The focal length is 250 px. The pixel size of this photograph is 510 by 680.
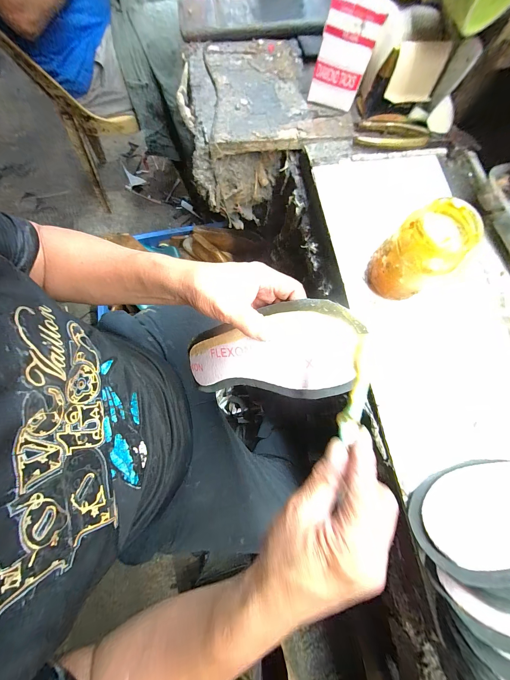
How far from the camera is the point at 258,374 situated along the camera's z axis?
0.971 ft

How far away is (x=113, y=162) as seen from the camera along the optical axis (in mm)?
1206

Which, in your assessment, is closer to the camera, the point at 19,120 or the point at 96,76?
the point at 96,76

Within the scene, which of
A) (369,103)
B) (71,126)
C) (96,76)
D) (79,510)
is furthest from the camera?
(71,126)

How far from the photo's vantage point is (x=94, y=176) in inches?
40.27

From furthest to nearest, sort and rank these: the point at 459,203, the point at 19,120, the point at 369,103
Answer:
1. the point at 19,120
2. the point at 369,103
3. the point at 459,203

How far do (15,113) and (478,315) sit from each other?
2037 millimetres

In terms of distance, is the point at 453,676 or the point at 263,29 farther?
the point at 263,29

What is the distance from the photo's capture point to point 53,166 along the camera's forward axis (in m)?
1.22

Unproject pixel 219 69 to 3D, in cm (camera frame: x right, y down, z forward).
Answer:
(-6.2, -47.0, 43.8)

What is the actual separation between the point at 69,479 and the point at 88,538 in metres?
0.05

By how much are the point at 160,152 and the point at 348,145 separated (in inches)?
29.86

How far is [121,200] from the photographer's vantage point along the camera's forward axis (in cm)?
115.9

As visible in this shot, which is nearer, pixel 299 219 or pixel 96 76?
pixel 299 219

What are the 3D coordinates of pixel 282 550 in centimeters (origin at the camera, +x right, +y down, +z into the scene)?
(2.0, 15.5, 18.6)

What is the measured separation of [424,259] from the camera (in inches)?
10.09

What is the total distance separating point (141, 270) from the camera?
27.8cm

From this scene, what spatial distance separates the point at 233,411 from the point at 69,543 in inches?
28.71

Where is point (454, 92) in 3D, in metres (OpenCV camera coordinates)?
(0.300, -0.371, 0.378)

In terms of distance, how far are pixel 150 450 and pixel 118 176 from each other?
1364mm

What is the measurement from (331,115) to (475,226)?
1.058 feet

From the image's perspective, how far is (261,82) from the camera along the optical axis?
1.431 feet

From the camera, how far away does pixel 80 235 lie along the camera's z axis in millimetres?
317
